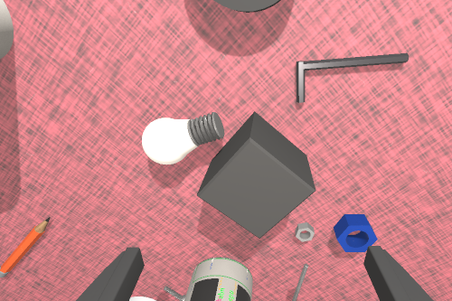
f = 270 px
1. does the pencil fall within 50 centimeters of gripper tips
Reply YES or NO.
YES
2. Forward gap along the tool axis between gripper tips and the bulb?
Something like 6.8 centimeters.
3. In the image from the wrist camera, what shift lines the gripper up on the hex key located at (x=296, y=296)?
Slide 3.7 centimeters right and 14.0 centimeters down.
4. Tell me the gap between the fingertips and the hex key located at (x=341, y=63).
11.5 centimeters.
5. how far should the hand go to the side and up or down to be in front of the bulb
Move the gripper 4.3 centimeters left and 2.4 centimeters up.
